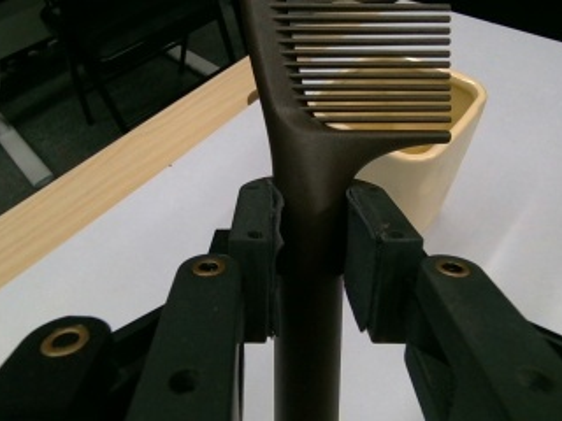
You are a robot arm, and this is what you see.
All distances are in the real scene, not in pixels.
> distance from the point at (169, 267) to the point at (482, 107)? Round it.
9 inches.
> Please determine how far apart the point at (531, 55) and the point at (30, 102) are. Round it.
72 inches.
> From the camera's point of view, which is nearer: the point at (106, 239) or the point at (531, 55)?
The point at (106, 239).
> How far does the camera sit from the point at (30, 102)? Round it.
64 inches.
